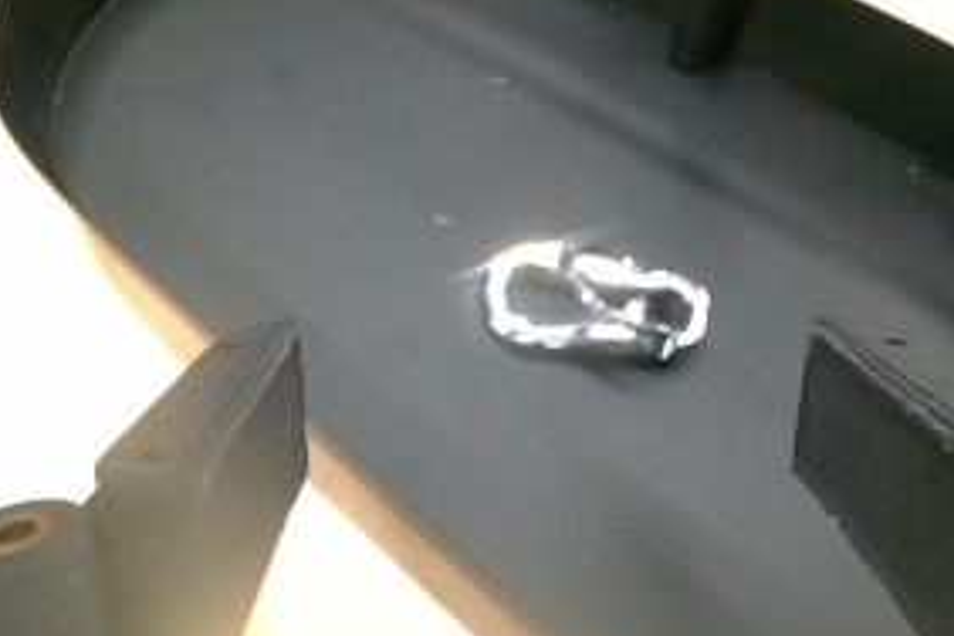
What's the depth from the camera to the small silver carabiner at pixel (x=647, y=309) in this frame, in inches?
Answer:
6in
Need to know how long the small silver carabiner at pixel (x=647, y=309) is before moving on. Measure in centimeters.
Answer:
5cm
